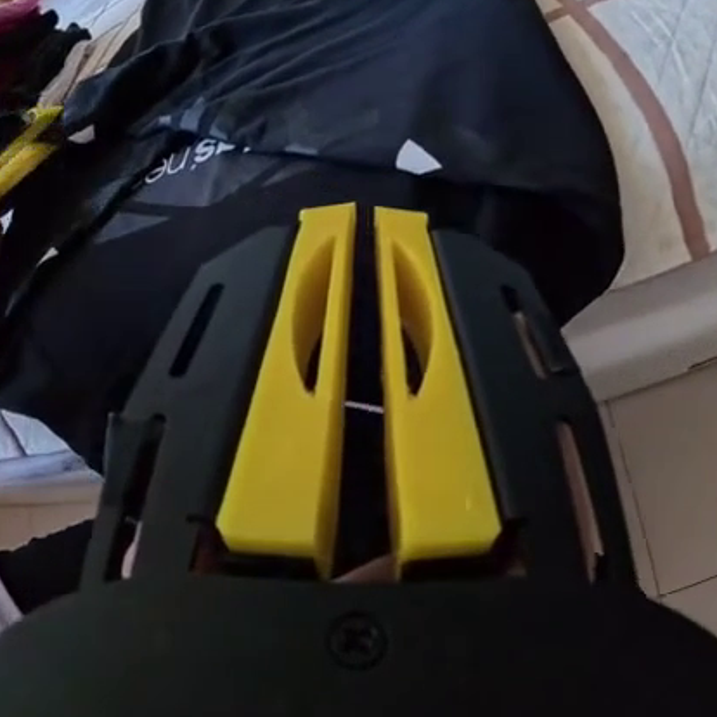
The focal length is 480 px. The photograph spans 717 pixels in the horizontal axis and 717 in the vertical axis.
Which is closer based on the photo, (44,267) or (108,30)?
(44,267)

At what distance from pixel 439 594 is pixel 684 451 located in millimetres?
813

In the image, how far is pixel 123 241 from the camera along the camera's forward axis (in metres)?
0.358

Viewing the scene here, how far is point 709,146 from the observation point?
0.204 meters

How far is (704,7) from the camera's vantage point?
207 millimetres

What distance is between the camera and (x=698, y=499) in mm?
639

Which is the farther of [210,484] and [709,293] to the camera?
[709,293]

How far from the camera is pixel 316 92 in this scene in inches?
11.99

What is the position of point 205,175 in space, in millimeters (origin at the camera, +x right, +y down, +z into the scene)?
(-120, -137, 343)

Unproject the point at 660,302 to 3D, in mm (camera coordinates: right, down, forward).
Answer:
(200, -31, 282)

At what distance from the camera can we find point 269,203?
30.4 centimetres

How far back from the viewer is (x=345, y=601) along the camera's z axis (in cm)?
5.4

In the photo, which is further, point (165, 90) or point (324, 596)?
point (165, 90)

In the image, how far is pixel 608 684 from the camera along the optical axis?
0.045 metres

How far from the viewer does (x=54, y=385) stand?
0.357 metres

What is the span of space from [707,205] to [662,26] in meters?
0.121

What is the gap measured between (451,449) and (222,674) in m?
0.044

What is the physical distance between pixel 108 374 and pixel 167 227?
0.121 metres

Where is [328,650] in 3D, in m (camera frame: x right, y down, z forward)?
(-0.003, 0.033, 0.050)

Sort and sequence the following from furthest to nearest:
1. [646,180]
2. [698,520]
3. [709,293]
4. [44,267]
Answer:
[698,520]
[44,267]
[709,293]
[646,180]

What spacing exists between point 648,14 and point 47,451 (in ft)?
1.994

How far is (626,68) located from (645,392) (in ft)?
2.096

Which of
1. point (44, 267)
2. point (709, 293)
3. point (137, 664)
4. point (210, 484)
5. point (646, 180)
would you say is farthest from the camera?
point (44, 267)
